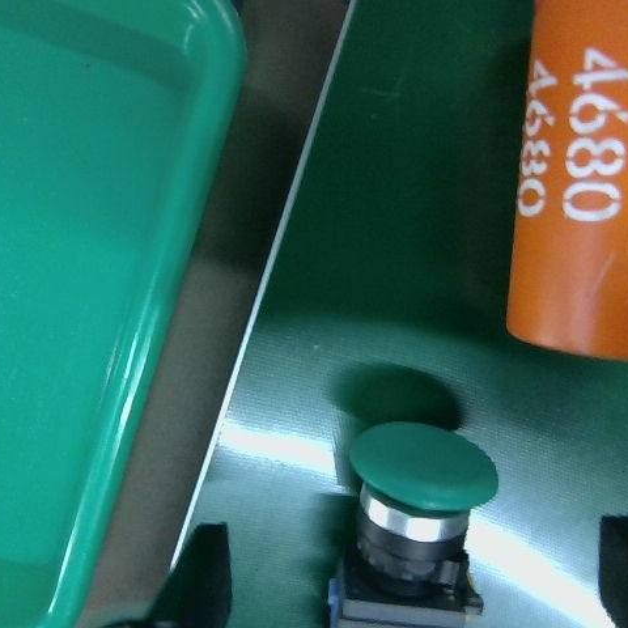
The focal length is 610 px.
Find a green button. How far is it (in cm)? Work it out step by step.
Position in the image: (428, 467)
Endpoints: (352, 449), (496, 485)
Apparent span = √((496 - 352)² + (485 - 449)²) = 148 px
Actual span ≈ 3.7 cm
Distance = focal length × actual span / apparent span = 610 × 3.7 / 148 = 15.2 cm
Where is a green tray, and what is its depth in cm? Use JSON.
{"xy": [88, 107], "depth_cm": 21.6}
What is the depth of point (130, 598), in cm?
24.8
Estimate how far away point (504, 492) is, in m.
0.173
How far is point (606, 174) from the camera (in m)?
0.123
